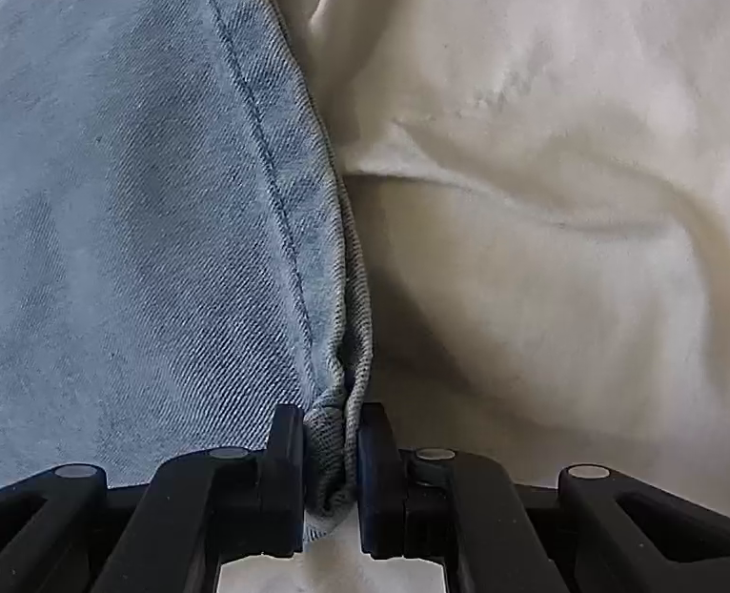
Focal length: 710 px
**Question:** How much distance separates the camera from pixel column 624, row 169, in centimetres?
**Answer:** Approximately 14.9 centimetres

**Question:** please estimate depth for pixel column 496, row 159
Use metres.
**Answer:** Approximately 0.161 metres

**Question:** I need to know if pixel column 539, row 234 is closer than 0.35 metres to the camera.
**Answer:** Yes

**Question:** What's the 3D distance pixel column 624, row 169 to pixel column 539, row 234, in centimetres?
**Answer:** Approximately 2.5 centimetres

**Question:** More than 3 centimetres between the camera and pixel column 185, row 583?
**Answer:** Yes

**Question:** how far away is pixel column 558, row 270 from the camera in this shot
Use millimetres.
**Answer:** Approximately 156 millimetres

